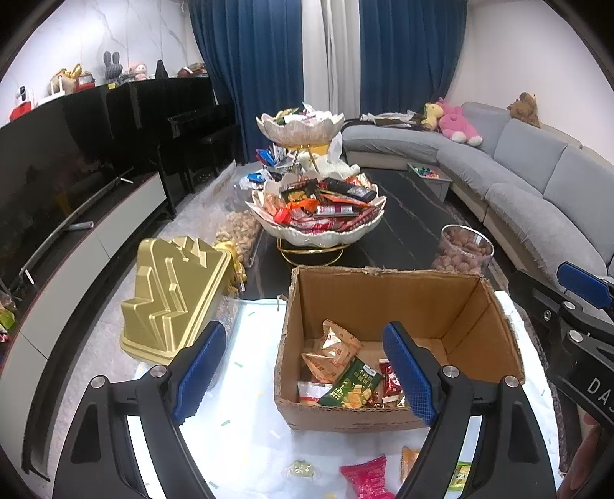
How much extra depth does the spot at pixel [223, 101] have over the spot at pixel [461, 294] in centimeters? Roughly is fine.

Depth difference is 180 cm.

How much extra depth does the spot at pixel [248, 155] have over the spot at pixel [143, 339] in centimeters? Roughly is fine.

Depth difference is 217 cm.

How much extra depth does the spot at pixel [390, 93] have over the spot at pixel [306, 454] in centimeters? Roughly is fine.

Depth difference is 169 cm.

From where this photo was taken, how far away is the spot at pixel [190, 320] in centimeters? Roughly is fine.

About 26 cm.

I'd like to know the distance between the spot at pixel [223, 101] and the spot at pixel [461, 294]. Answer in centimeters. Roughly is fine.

roughly 276 cm

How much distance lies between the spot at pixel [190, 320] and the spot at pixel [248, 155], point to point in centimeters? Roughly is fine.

251 cm or so.

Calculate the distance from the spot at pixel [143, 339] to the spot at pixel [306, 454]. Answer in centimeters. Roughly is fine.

Around 24 cm.

